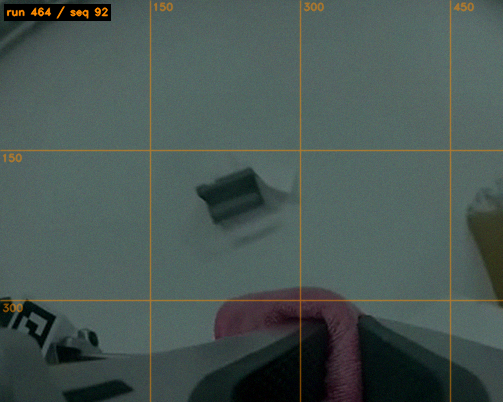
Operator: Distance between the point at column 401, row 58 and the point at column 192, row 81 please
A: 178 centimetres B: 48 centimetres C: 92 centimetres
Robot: C
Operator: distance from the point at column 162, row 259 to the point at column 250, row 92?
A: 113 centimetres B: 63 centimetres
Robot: B
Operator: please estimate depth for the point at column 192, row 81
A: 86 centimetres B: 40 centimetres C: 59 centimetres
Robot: A
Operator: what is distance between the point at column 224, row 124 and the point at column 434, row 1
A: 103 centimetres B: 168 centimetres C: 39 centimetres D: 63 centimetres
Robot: B
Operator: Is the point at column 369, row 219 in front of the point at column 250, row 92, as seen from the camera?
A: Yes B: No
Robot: A
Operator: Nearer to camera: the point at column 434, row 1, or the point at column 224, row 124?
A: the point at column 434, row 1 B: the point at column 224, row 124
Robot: B
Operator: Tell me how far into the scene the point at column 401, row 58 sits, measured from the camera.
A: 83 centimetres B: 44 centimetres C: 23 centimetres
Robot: A
